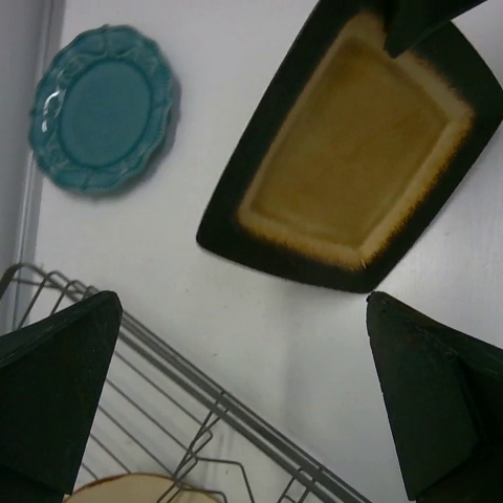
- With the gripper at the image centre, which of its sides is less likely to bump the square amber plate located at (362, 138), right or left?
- Left.
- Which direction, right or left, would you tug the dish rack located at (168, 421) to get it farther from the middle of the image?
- Left.
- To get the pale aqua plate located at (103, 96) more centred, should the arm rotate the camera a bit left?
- Yes.
